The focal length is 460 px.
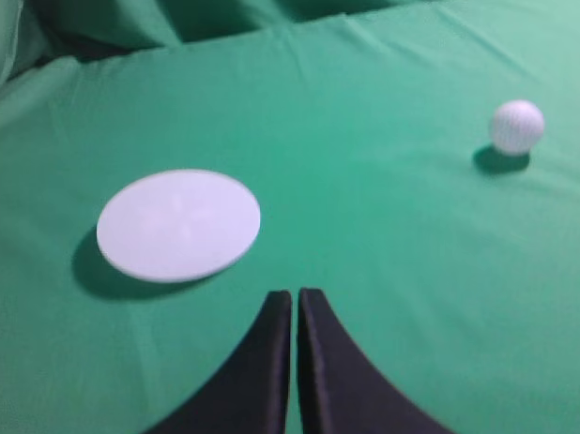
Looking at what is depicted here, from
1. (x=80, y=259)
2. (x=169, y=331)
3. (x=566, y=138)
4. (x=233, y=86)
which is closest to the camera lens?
(x=169, y=331)

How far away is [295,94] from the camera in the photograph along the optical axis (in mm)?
498

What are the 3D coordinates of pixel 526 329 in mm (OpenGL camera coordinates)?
(129, -61, -255)

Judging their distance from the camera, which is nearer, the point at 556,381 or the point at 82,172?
the point at 556,381

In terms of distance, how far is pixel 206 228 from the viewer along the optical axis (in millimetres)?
339

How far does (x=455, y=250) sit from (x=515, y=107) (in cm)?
13.1

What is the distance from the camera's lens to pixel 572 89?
44.1 centimetres

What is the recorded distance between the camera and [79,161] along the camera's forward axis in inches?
17.22

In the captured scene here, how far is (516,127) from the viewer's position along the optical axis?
344mm

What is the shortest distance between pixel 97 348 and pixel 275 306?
0.213 m

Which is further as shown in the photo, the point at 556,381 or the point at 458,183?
the point at 458,183

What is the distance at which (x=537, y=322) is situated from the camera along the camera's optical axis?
257mm

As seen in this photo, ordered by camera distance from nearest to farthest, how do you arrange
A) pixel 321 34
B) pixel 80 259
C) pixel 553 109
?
1. pixel 80 259
2. pixel 553 109
3. pixel 321 34

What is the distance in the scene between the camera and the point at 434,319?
0.266 m

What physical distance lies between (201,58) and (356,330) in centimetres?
46.2

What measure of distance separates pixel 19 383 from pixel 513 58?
1.756 ft

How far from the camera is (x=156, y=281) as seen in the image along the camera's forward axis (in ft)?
1.019

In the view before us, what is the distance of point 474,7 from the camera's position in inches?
24.99

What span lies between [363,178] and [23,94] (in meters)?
0.439

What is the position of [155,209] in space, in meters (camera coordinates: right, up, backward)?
(-0.104, 0.006, -0.356)

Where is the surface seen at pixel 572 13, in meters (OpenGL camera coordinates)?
(0.359, 0.258, -0.583)

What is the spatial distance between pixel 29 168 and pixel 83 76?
210 mm

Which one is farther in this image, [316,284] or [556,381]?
[316,284]
